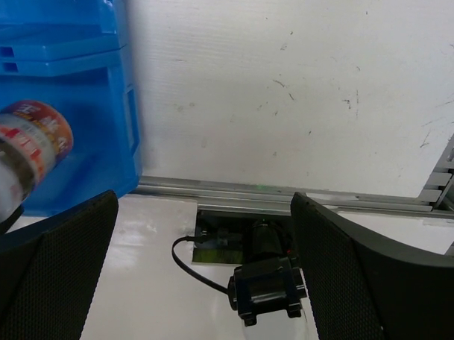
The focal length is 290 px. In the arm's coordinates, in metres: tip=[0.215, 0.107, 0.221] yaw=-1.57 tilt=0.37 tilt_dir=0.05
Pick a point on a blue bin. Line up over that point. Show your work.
Blue bin: pixel (54, 47)
Where the gripper would land: (214, 88)
Error right in the image ≈ -0.115 m
Error up in the image ≈ 0.058 m
Image right, in the arm's axes = (cos(yaw), sin(yaw)) = (cos(-1.57), sin(-1.57)) = (0.001, -1.000)
Image up, in the arm's axes = (-sin(yaw), cos(yaw)) = (1.000, 0.001)
Move = error right · image right + error up · image up = -0.115 · (0.001, -1.000) + 0.058 · (1.000, 0.001) = (0.058, 0.115) m
Target = tip + move = (0.215, 0.107) + (0.058, 0.115) = (0.273, 0.222) m
Distance to move = √(0.058² + 0.115²) = 0.129 m
Already lined up (within 0.02 m)? 0.129 ≥ 0.02, so no
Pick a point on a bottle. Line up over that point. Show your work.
Bottle: pixel (25, 139)
Where the gripper would land: (214, 88)
Error right in the image ≈ -0.136 m
Error up in the image ≈ -0.001 m
Image right, in the arm's axes = (cos(yaw), sin(yaw)) = (cos(-1.57), sin(-1.57)) = (0.001, -1.000)
Image up, in the arm's axes = (-sin(yaw), cos(yaw)) = (1.000, 0.001)
Move = error right · image right + error up · image up = -0.136 · (0.001, -1.000) + (-0.001) · (1.000, 0.001) = (-0.001, 0.136) m
Target = tip + move = (0.215, 0.107) + (-0.001, 0.136) = (0.214, 0.243) m
Distance to move = √((-0.001)² + 0.136²) = 0.136 m
Already lined up (within 0.02 m)? 0.136 ≥ 0.02, so no
